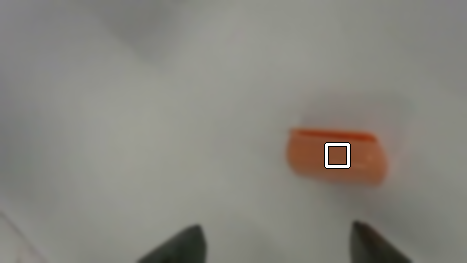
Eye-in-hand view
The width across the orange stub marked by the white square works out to 2 centimetres.
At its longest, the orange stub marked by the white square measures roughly 4 centimetres.
